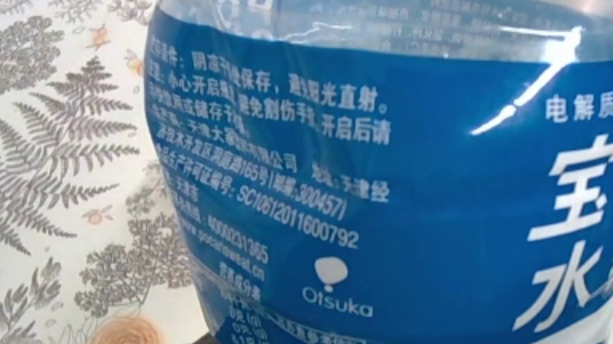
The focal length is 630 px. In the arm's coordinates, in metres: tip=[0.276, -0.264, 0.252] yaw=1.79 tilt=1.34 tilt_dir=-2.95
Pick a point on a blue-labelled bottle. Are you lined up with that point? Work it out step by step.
Blue-labelled bottle: pixel (407, 72)
Going straight down, the gripper lands at: (397, 320)
Error right in the picture ≈ -0.013 m
Error up in the picture ≈ -0.012 m (measured parallel to the ground, though from here the point appears above the landing spot)
Picture right, in the arm's axes = (cos(yaw), sin(yaw)) = (cos(1.79), sin(1.79)) = (-0.217, 0.976)
Picture up, in the arm's axes = (-sin(yaw), cos(yaw)) = (-0.976, -0.217)
Move = error right * picture right + error up * picture up = -0.013 * (-0.217, 0.976) + (-0.012) * (-0.976, -0.217) = (0.015, -0.010) m
Target = tip + move = (0.276, -0.264) + (0.015, -0.010) = (0.291, -0.274) m
Length of the move = sqrt(0.015^2 + (-0.010)^2) = 0.018 m
Lined up (within 0.02 m)? 0.018 < 0.02, so yes
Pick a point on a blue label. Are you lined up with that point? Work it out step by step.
Blue label: pixel (407, 224)
Going straight down, the gripper lands at: (397, 320)
Error right in the picture ≈ -0.012 m
Error up in the picture ≈ -0.022 m (measured parallel to the ground, though from here the point appears above the landing spot)
Picture right, in the arm's axes = (cos(yaw), sin(yaw)) = (cos(1.79), sin(1.79)) = (-0.217, 0.976)
Picture up, in the arm's axes = (-sin(yaw), cos(yaw)) = (-0.976, -0.217)
Move = error right * picture right + error up * picture up = -0.012 * (-0.217, 0.976) + (-0.022) * (-0.976, -0.217) = (0.024, -0.007) m
Target = tip + move = (0.276, -0.264) + (0.024, -0.007) = (0.300, -0.271) m
Length of the move = sqrt(0.024^2 + (-0.007)^2) = 0.025 m
Lined up (within 0.02 m)? 0.025 >= 0.02, so no
